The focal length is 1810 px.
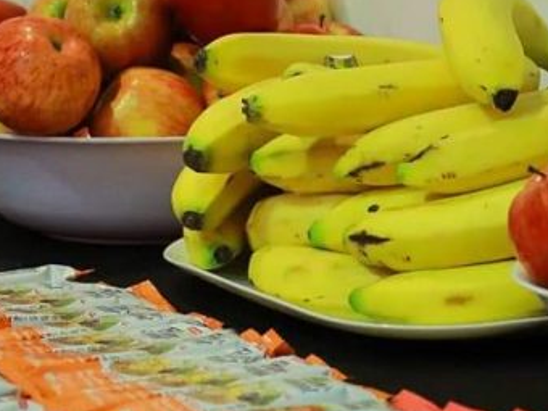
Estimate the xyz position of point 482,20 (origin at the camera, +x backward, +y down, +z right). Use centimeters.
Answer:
(-126, -13, 15)

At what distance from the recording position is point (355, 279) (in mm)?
1258

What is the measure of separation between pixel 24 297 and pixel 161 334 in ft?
0.54

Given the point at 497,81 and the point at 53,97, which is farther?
the point at 53,97

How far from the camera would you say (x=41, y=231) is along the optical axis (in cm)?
160

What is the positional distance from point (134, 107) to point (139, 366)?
414 mm

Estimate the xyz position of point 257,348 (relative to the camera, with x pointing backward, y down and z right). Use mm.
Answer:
(-1180, 93, -11)

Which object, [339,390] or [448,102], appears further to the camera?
[448,102]

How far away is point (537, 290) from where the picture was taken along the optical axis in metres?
1.04

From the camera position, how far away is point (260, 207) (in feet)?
4.48

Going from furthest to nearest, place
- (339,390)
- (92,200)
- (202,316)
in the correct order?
1. (92,200)
2. (202,316)
3. (339,390)

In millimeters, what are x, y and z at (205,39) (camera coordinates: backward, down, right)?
(-1562, -142, -59)

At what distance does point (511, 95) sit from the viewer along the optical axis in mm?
1209

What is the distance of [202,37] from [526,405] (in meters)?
0.58

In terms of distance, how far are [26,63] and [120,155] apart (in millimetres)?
106

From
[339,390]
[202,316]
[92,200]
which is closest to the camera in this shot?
[339,390]

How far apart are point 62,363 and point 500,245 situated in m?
0.30

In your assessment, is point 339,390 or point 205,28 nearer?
point 339,390

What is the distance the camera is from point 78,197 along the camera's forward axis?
1533 mm

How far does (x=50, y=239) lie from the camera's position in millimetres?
1617

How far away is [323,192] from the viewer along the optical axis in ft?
4.40

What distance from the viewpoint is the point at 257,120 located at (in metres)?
1.26

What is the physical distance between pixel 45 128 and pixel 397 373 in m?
0.47
